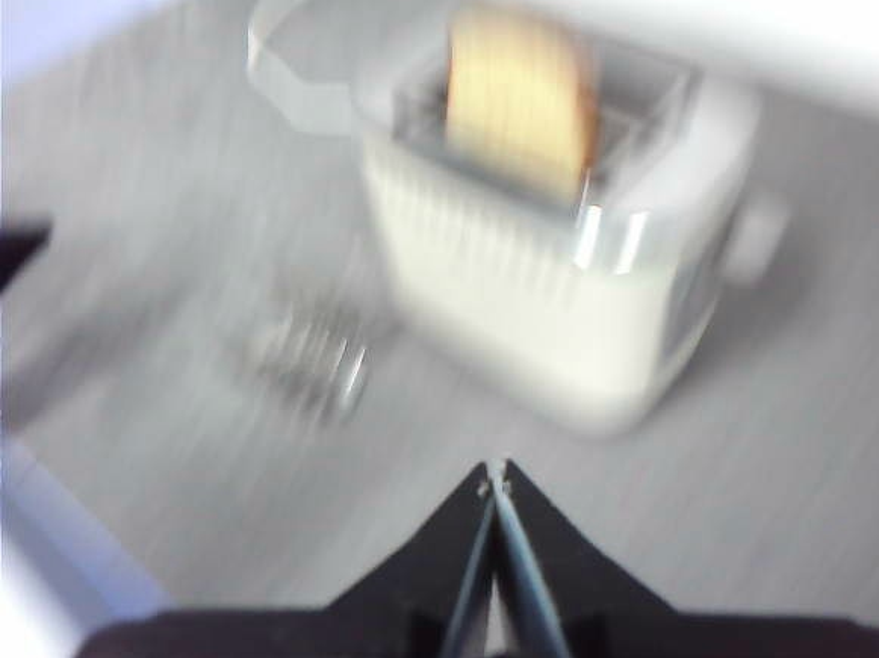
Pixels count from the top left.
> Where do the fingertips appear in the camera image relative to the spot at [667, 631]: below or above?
above
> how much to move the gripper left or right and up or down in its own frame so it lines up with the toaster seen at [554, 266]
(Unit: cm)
3.4 centimetres right / 3.0 centimetres down
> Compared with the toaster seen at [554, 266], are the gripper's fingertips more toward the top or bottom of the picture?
bottom
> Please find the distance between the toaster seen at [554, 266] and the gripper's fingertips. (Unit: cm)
29.6 centimetres
